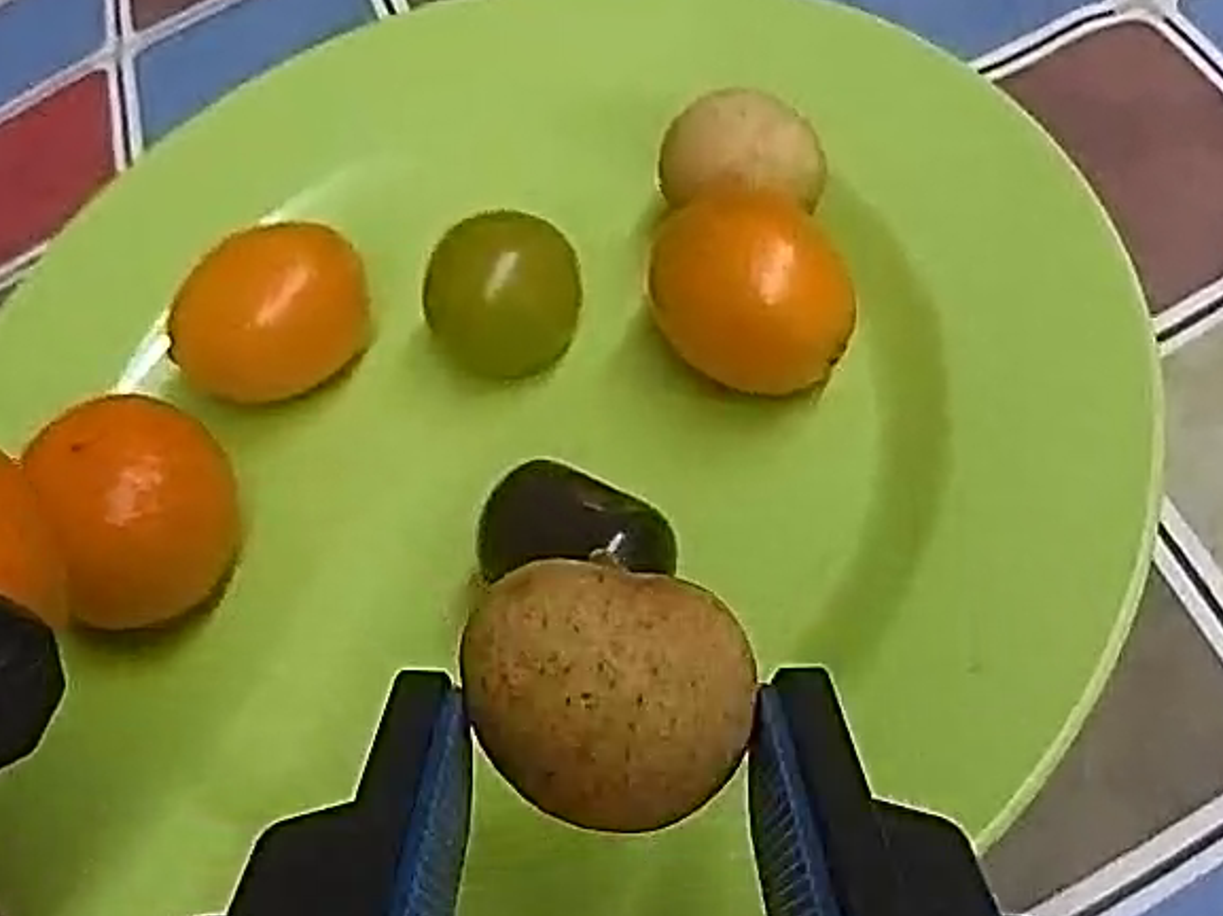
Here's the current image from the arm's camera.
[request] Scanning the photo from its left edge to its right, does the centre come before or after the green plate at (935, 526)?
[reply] before
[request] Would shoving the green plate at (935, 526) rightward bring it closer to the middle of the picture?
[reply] no
